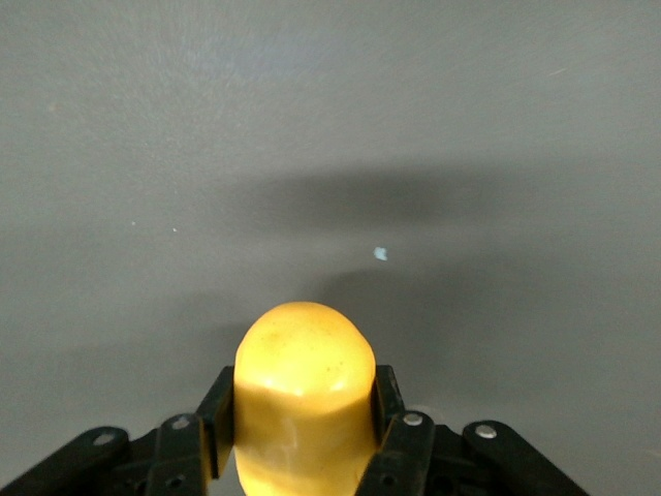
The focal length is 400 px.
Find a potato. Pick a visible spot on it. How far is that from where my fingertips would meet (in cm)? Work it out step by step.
Where the fingertips would meet: at (308, 403), depth ≈ 16.4 cm
Potato: at (303, 372), depth ≈ 12.9 cm
Ahead = object depth − fingertip depth = 12.9 − 16.4 = -3.5 cm
Right of the fingertips ≈ 0.0 cm
Down from the fingertips ≈ -2.4 cm
Distance = √(ahead² + right² + down²) = √((-3.5)² + 0.0² + (-2.4)²) = 4.2 cm
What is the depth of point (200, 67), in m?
0.18
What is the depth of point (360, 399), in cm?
13.3
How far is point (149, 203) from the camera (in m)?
0.19
